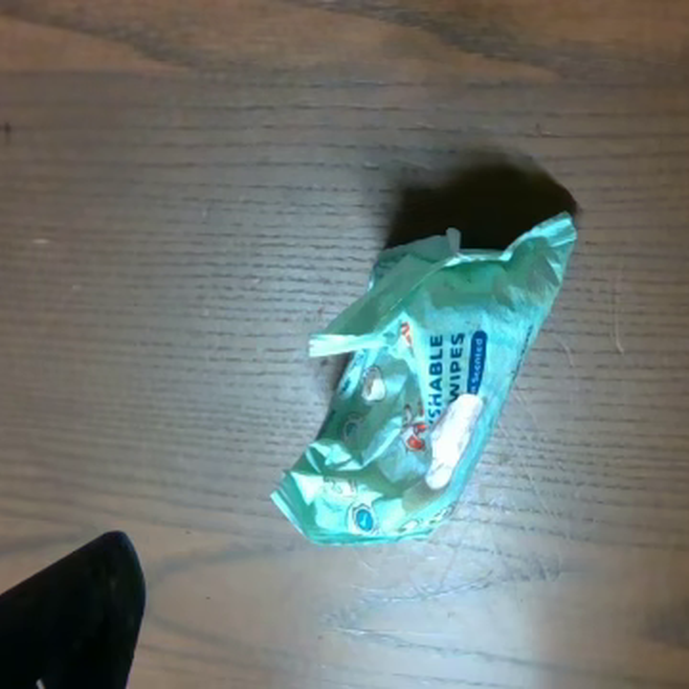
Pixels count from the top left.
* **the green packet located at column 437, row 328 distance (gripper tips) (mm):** 71
